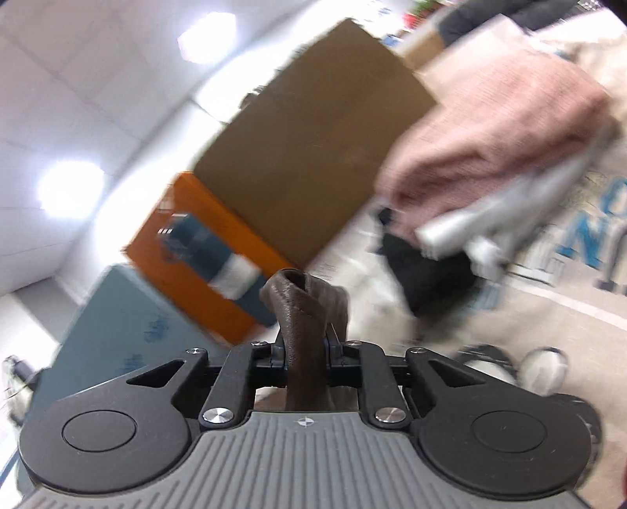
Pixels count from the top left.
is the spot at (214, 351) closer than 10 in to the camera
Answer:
No
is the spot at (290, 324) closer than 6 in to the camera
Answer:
Yes
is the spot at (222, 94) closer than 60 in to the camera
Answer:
No
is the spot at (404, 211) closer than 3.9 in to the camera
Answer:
No
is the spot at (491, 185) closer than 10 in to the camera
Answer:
Yes
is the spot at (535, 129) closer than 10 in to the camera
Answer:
Yes
